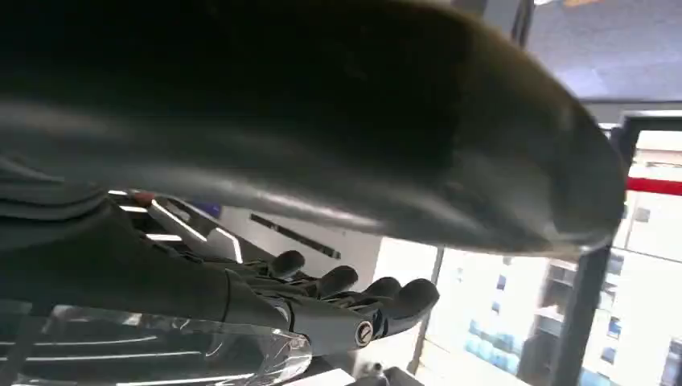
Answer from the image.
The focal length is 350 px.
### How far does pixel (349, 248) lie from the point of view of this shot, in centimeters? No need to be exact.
Approximately 340 centimeters.

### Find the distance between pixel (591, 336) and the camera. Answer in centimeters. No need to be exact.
Approximately 279 centimeters.

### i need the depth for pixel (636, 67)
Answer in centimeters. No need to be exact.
Approximately 208 centimeters.

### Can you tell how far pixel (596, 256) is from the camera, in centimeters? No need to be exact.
Approximately 278 centimeters.

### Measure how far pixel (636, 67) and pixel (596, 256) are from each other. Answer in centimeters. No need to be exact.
Approximately 148 centimeters.

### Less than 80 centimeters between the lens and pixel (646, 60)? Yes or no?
No.

